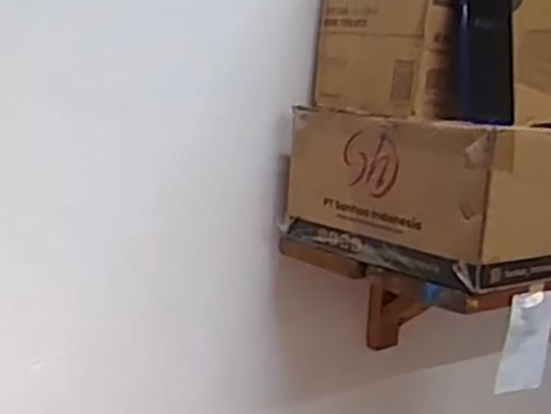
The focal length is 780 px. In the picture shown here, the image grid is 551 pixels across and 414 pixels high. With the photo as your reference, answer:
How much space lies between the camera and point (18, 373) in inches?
37.37

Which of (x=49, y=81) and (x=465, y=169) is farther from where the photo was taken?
(x=49, y=81)

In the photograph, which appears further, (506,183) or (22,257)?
(22,257)

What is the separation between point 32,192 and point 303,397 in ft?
2.436

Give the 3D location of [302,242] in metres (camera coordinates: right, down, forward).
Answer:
(0.032, 0.042, 0.915)

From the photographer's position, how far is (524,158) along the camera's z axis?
0.724 m

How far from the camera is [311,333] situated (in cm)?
140.5

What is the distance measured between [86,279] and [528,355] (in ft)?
1.656

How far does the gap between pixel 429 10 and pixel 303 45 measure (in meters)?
0.188

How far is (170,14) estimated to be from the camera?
857mm

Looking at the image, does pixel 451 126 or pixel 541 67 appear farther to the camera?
pixel 541 67

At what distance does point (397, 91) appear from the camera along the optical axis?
82.4cm

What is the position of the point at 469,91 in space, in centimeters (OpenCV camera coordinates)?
(19.6, -11.6, 79.1)

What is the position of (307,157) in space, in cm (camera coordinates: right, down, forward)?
(3.7, -5.6, 89.4)

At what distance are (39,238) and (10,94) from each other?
0.551ft

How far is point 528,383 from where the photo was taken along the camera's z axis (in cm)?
78.8

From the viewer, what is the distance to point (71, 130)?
0.882 meters

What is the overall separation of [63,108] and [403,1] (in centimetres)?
39.0

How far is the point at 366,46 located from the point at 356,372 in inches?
27.14

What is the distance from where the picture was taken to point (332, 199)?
868 mm

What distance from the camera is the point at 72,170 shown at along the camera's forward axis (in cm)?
89.2
